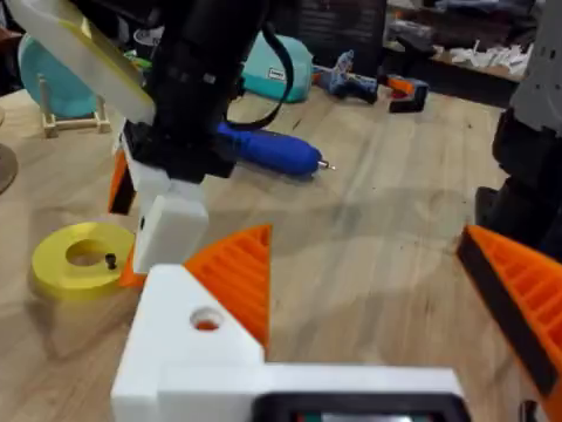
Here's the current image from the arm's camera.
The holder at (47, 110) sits 559 millimetres from the camera.
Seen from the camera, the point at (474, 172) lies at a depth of 638 millimetres.
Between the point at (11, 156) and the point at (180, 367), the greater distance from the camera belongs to the point at (11, 156).
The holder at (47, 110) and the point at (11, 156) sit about 89 millimetres from each other.
